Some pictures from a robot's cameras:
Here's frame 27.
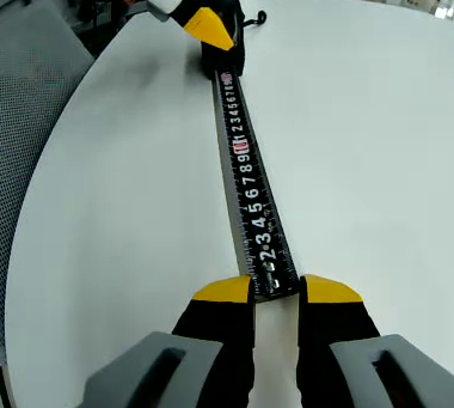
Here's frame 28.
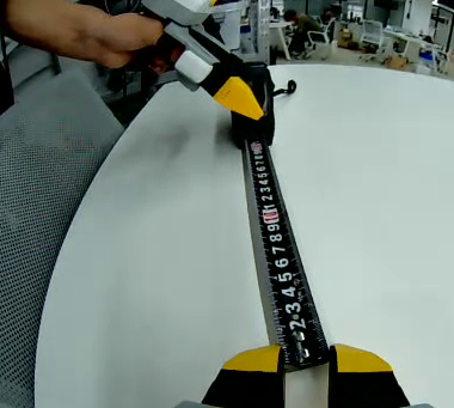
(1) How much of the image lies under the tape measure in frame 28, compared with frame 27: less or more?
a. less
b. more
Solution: a
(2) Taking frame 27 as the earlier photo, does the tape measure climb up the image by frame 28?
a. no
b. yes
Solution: a
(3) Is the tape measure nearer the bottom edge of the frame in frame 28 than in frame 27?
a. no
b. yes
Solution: b
